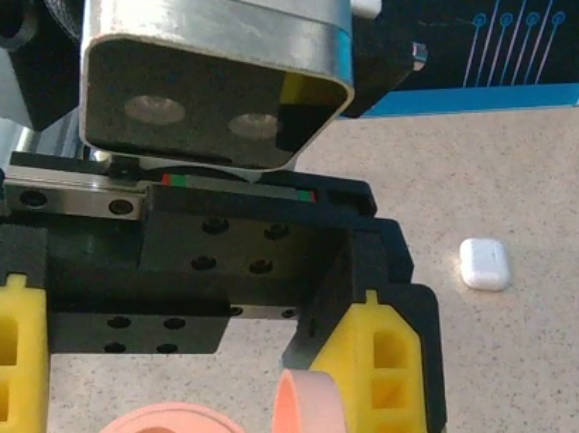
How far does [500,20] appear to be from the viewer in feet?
2.419

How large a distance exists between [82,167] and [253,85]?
6.3cm

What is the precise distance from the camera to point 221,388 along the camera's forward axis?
1.446 feet

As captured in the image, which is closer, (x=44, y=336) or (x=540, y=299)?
(x=44, y=336)

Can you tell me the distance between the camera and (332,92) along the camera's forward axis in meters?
0.096

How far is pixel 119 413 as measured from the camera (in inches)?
16.74

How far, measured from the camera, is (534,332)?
0.478m

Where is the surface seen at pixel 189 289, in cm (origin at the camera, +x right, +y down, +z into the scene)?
(-2.7, 2.0, 15.3)

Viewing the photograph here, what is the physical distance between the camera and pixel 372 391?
0.438ft

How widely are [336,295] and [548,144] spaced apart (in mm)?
631

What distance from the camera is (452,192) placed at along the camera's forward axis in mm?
618

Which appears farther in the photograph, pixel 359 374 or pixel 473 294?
pixel 473 294

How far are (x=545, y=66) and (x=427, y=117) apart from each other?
0.717 ft

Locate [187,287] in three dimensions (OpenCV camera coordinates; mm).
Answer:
(-28, 19, 152)

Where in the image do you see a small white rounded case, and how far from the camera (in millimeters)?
(485,264), 514 millimeters

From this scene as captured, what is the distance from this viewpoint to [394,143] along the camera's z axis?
685mm

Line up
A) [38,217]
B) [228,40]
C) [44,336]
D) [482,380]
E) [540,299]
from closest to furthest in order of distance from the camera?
[228,40] < [44,336] < [38,217] < [482,380] < [540,299]

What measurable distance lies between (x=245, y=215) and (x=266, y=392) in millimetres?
334
